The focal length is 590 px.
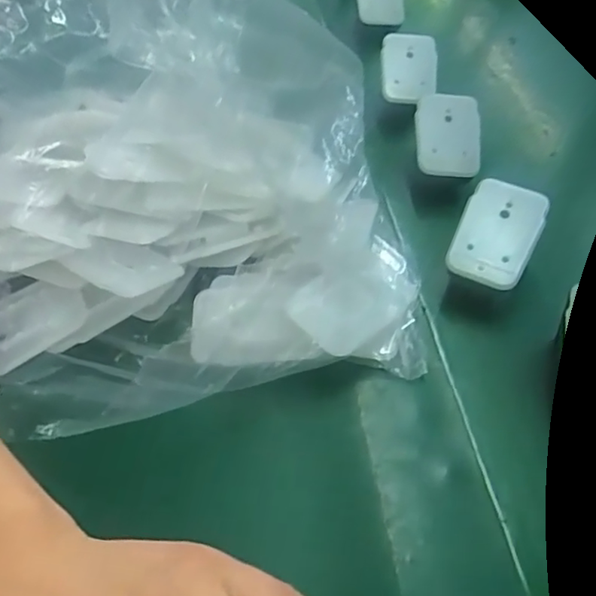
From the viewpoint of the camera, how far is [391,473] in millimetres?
267

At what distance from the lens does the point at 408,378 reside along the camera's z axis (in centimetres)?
29.5

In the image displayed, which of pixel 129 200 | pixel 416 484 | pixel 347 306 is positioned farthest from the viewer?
pixel 129 200

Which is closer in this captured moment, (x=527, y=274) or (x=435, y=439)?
(x=435, y=439)

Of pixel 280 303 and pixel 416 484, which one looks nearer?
pixel 416 484

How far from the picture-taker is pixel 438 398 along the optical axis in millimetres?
289

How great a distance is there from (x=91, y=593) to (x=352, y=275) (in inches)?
7.12

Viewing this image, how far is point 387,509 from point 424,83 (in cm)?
31.8

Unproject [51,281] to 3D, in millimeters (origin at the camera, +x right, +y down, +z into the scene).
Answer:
(-131, -9, 312)

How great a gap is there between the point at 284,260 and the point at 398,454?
116 millimetres

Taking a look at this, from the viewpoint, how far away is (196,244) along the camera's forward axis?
32.7 cm

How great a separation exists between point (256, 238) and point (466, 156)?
0.156 metres

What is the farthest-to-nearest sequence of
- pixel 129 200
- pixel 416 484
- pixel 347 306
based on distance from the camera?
pixel 129 200 → pixel 347 306 → pixel 416 484

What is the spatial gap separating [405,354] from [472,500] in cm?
7.7

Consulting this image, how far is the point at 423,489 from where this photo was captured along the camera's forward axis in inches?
10.30

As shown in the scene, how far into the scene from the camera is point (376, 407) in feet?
0.947

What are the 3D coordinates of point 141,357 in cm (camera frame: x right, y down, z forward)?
(-8.1, 3.1, 30.3)

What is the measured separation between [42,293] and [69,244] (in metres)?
0.031

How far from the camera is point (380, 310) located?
0.981 ft

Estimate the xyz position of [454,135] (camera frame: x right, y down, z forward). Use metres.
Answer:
(0.103, -0.106, 0.386)

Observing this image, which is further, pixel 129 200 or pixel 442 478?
pixel 129 200

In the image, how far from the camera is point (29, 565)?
0.182m

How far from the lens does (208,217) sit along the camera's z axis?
1.072 feet
